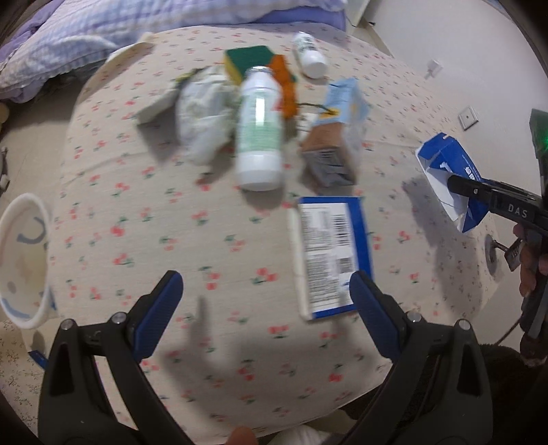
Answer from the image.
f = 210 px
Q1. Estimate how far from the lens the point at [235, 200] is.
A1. It's about 17.3 cm away.

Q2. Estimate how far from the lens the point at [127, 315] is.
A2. It's about 6.4 cm away.

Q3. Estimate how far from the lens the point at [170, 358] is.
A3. It's about 12.3 cm away.

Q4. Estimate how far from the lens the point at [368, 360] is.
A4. It's about 14.3 cm away.

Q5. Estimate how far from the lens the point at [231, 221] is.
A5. It's about 16.7 cm away.

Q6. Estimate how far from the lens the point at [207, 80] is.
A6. It's about 14.4 cm away.

